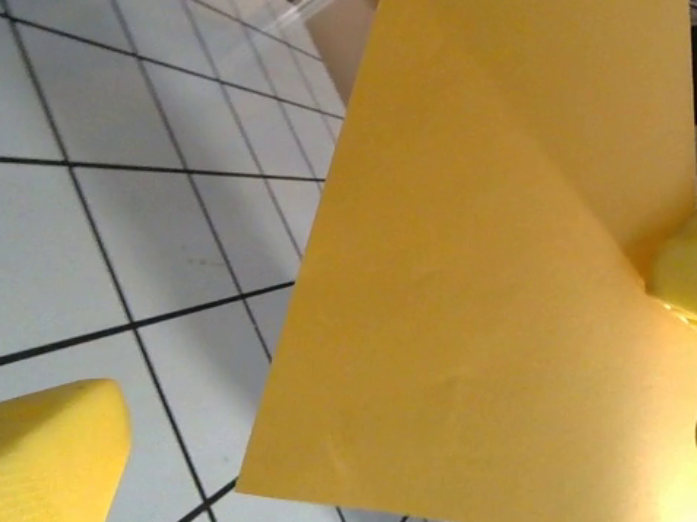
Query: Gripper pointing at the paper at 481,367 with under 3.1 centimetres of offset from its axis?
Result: No
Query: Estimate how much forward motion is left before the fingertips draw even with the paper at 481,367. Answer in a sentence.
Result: The gripper's remaining advance to be level with the paper at 481,367 is 5.0 centimetres.
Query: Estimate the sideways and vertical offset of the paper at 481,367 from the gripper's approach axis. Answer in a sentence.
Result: In the gripper frame, pointing the fingers straight at the paper at 481,367 calls for a shift of 2.0 centimetres to the right and 3.7 centimetres down.
